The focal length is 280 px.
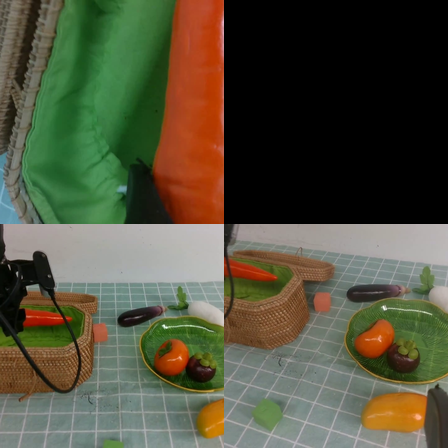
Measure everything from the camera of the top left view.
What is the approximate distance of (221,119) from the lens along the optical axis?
10.1 cm

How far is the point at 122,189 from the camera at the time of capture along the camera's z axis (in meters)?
0.225

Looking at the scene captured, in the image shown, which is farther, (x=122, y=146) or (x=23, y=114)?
(x=122, y=146)

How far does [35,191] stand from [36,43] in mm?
95

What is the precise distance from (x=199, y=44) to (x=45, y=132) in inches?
4.39

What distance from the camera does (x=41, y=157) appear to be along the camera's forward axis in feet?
0.614

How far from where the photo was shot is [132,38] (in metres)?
0.204

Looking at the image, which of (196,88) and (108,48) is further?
(108,48)

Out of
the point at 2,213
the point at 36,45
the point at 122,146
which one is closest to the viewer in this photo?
the point at 36,45

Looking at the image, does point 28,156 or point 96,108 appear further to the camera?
point 96,108

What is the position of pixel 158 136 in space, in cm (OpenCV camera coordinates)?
(3.6, 1.9, 22.2)

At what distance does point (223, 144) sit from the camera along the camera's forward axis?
0.327 feet

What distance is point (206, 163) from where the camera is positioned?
0.326ft

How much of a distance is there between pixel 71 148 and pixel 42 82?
2.65 inches

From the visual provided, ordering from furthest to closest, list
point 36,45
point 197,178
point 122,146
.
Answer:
point 122,146, point 36,45, point 197,178

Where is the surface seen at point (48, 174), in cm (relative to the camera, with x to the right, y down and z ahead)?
(-4.5, 4.5, 19.5)

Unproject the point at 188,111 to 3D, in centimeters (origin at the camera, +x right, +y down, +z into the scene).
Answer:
(2.7, 0.0, 10.5)

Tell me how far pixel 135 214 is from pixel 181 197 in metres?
0.021

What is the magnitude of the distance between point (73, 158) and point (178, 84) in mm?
122

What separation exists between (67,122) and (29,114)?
4.1 cm

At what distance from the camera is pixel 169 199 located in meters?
0.098

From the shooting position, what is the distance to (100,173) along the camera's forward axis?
8.75 inches

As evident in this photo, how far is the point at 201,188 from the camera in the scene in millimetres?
97
